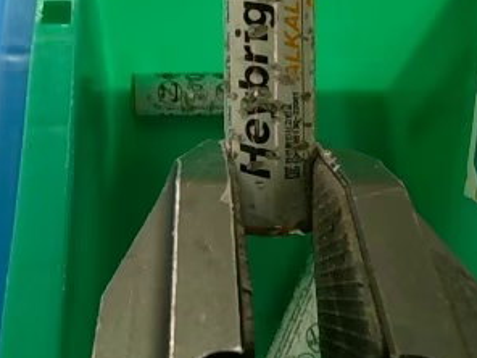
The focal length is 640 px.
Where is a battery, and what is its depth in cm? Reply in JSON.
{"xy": [269, 92], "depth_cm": 9.4}
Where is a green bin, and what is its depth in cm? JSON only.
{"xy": [419, 58], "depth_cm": 19.3}
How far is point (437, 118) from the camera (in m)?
0.184
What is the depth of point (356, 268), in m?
0.067
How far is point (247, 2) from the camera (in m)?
0.095
